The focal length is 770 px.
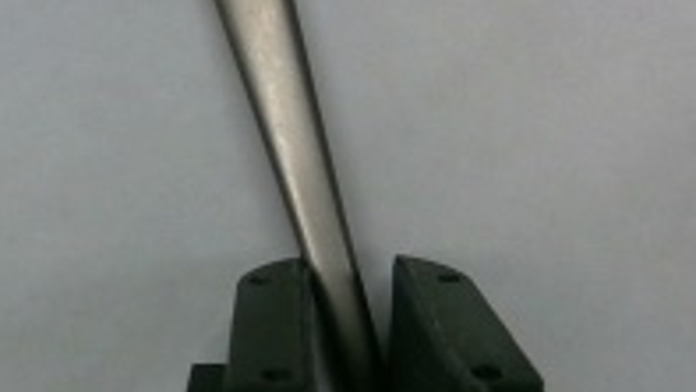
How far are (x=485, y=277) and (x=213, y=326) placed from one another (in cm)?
3.9

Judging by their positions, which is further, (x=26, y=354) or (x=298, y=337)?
(x=26, y=354)

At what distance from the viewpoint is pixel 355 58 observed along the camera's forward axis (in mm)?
110

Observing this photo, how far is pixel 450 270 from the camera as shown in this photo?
0.333 ft

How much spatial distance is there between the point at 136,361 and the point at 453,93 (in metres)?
0.058

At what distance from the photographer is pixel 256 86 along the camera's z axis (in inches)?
4.07

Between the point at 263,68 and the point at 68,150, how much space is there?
1.16 inches

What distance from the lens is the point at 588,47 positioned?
4.42 inches

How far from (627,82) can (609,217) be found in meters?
0.019

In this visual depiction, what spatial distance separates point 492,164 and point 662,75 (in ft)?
0.088

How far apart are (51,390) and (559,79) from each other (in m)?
0.084

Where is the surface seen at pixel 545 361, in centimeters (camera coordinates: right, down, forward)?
(2.8, 2.4, 11.0)

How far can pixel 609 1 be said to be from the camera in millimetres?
113

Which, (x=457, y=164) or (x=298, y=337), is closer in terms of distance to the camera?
(x=298, y=337)

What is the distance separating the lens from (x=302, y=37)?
105mm

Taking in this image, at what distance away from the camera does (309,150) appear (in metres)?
0.104

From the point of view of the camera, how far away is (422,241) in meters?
0.108

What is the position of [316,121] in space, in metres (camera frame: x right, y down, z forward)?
(-0.005, -0.010, 0.105)

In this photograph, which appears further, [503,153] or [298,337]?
[503,153]

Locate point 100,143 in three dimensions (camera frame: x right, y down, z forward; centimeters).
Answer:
(-3.5, -0.7, 10.6)

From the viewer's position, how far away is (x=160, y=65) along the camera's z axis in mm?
107
